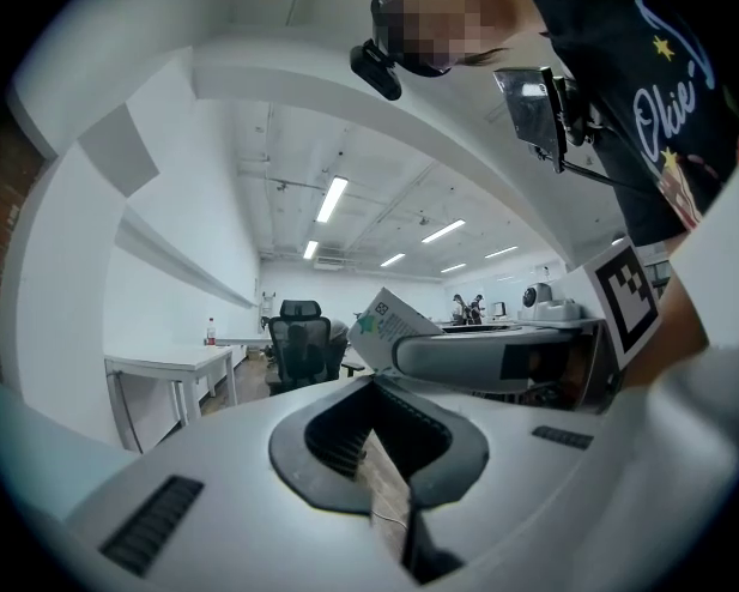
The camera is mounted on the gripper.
Seen from the camera, the spot at pixel (359, 296) lies at a depth of 551 cm.
Going straight from the spot at pixel (355, 289) to the spot at pixel (438, 267) covers 270 cm.
As far as I can tell, the spot at pixel (400, 284) is 553 cm from the camera.
A straight line from the spot at pixel (462, 159) to the spot at pixel (359, 296) would be 448 cm long.
The depth of the spot at pixel (279, 153) is 201 cm.
The spot at pixel (438, 267) sits 536 cm from the camera.
Comparing the spot at pixel (462, 159) and the spot at pixel (369, 169), the smaller distance from the camera belongs to the spot at pixel (462, 159).
